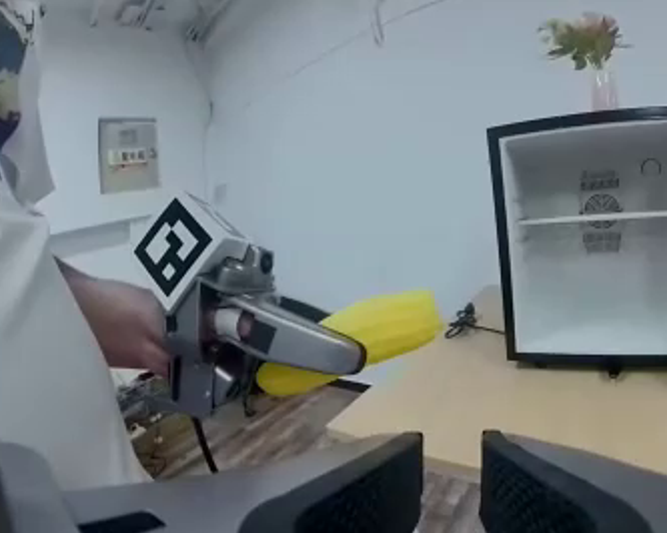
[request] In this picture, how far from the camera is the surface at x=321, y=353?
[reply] The surface at x=321, y=353 sits about 205 millimetres away.
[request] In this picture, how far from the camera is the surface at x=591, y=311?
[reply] The surface at x=591, y=311 sits about 524 millimetres away.
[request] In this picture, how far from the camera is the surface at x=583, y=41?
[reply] The surface at x=583, y=41 sits about 402 millimetres away.
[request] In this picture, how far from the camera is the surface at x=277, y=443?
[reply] The surface at x=277, y=443 sits about 1677 millimetres away.
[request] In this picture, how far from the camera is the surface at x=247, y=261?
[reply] The surface at x=247, y=261 sits about 261 millimetres away.
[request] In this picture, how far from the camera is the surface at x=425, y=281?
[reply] The surface at x=425, y=281 sits about 1434 millimetres away.
